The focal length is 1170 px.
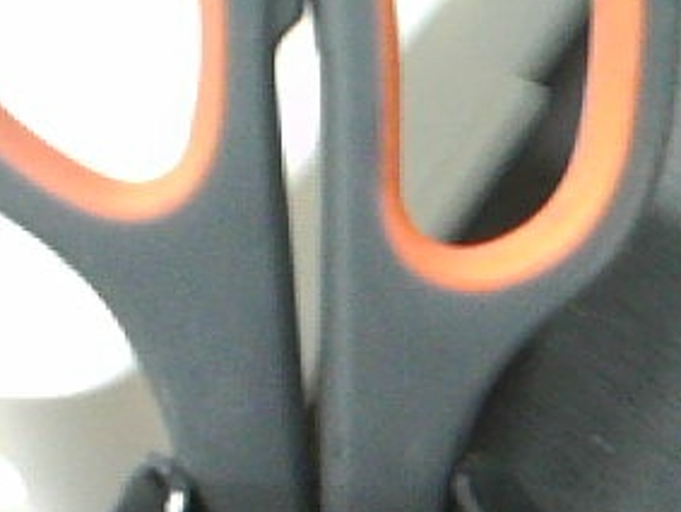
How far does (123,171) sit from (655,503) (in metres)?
0.28

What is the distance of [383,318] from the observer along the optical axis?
118 mm

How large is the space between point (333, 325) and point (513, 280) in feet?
0.06

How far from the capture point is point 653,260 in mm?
534

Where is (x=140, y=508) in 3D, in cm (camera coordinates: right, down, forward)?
(-1.7, 2.2, 10.1)

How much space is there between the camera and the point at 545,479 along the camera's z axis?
1.524ft

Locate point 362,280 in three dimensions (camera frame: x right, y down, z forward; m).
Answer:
(0.002, 0.002, 0.117)

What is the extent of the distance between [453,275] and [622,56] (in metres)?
0.03

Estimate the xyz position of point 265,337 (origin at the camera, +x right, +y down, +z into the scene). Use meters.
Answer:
(-0.007, 0.008, 0.116)

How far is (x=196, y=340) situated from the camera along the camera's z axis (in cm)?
11.5

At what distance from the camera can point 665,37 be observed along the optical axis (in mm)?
117

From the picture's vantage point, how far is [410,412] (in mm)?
119

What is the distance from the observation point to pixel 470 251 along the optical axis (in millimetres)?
121

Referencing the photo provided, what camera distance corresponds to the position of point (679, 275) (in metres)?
0.53

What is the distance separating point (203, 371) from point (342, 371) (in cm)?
1.4

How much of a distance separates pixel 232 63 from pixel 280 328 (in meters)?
0.03

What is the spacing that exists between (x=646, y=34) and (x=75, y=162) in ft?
0.19

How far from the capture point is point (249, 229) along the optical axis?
0.11 m
